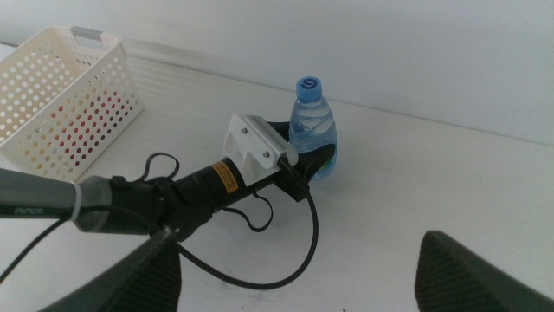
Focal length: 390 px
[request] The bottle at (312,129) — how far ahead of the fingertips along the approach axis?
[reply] 37.2 centimeters
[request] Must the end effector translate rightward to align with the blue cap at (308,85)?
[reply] Yes
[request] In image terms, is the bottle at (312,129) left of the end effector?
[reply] No
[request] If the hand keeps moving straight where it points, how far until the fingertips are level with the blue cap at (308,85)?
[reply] 35.7 centimeters
